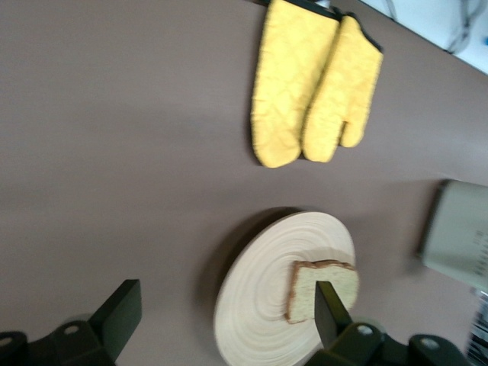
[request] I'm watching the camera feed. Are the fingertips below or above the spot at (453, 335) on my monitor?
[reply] Above.
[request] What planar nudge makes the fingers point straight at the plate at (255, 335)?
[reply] Right: 0.024 m, down: 0.219 m.
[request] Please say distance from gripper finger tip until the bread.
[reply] 0.441 m.
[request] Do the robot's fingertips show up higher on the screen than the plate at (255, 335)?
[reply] Yes.
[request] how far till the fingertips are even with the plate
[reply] 0.318 m.
